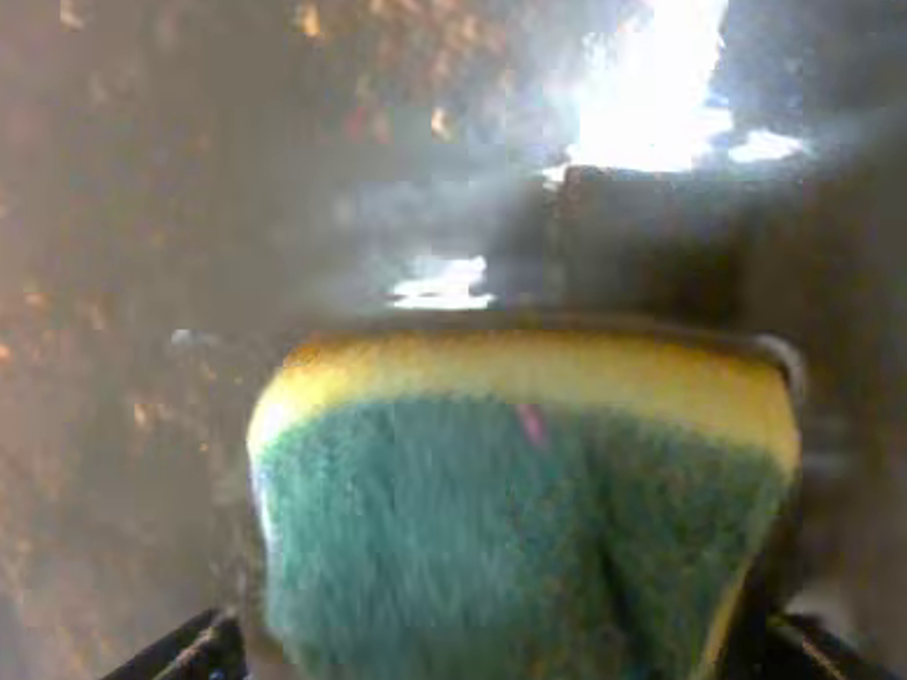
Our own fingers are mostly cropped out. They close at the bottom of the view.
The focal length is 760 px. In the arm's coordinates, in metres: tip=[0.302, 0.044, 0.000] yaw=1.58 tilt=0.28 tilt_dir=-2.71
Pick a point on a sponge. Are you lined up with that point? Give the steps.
Sponge: at (523, 479)
Spot straight below the gripper: (497, 649)
Gap right in the picture ≈ 0.004 m
Gap up in the picture ≈ 0.028 m
Picture right, in the arm's axes = (cos(yaw), sin(yaw)) = (cos(1.58), sin(1.58)) = (-0.009, 1.000)
Picture up, in the arm's axes = (-sin(yaw), cos(yaw)) = (-1.000, -0.009)
Move = gap right × picture right + gap up × picture up = 0.004 × (-0.009, 1.000) + 0.028 × (-1.000, -0.009) = (-0.028, 0.004) m
Goal = tip + move = (0.302, 0.044) + (-0.028, 0.004) = (0.274, 0.048) m
Length of the move = √((-0.028)² + 0.004²) = 0.028 m
Lined up (within 0.02 m)? 0.028 ≥ 0.02, so no
